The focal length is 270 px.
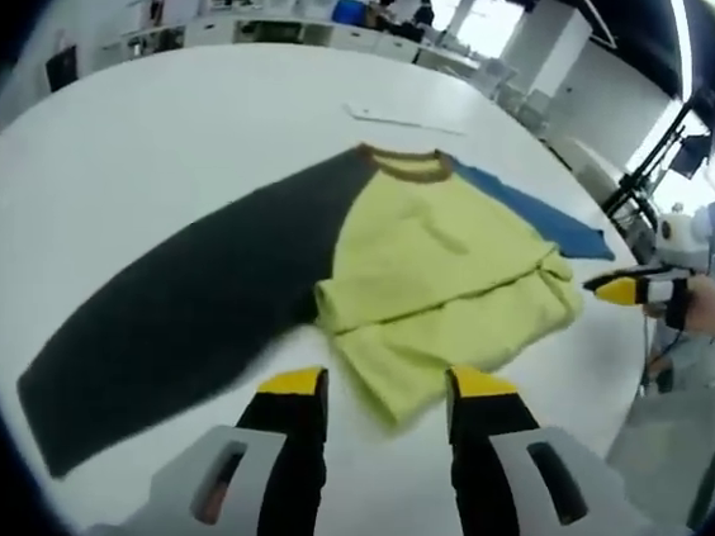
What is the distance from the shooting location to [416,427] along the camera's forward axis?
0.151 metres

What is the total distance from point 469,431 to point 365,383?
104mm

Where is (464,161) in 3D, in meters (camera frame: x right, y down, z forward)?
(0.169, -0.171, 0.382)

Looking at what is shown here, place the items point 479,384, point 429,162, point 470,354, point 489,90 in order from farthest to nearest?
1. point 489,90
2. point 429,162
3. point 470,354
4. point 479,384

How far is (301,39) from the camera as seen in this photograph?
2.132 meters

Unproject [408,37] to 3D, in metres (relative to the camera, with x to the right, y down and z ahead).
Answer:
(0.401, -2.083, 1.730)

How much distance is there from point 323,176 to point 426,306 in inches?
6.50

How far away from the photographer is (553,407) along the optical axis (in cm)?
17.3

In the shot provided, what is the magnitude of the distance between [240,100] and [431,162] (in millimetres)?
312

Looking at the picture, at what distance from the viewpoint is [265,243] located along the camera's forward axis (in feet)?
0.653

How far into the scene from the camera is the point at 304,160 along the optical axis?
27.6cm

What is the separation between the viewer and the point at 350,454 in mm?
133

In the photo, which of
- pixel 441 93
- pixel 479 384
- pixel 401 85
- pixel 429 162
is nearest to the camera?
pixel 479 384

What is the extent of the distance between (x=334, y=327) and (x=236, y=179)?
0.177 metres

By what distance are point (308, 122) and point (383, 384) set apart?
13.23 inches

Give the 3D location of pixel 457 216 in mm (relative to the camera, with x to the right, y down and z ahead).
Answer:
(108, -57, 276)

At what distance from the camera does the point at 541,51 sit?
2.275 m

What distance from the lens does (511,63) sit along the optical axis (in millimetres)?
2889

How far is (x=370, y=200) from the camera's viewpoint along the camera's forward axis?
0.256 metres

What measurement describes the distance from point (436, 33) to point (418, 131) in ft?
11.243

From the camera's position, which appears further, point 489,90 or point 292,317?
point 489,90

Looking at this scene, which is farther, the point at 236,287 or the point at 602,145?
the point at 602,145

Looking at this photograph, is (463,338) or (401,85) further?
(401,85)
